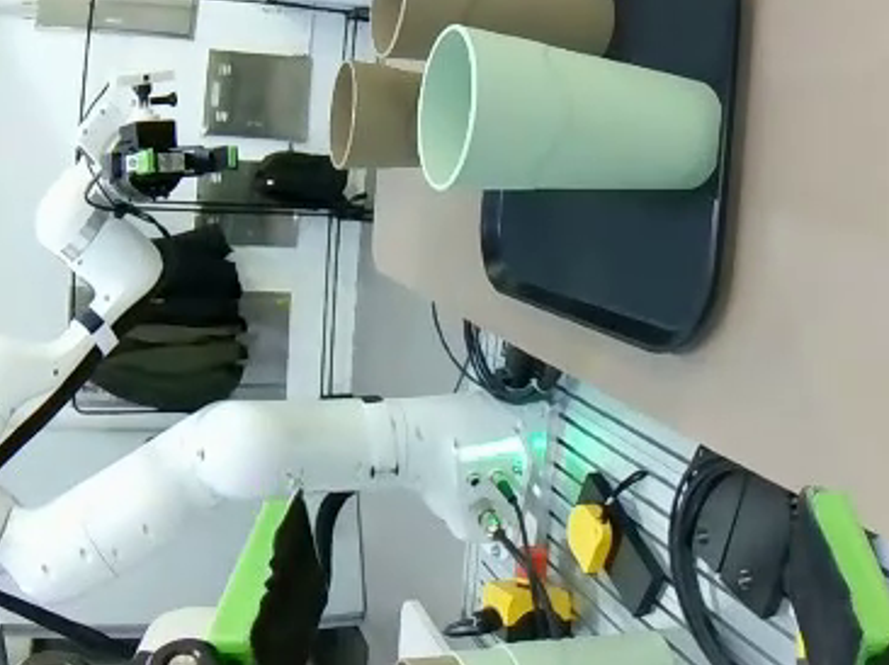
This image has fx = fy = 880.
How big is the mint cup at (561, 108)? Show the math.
Physical span ≈ 17.1 cm
Edge pixels: (418, 108), (720, 108)
Span in pixels = 720 - 418 = 302 px
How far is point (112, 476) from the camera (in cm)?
84.7
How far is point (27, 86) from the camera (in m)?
3.710
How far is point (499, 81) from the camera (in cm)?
41.9
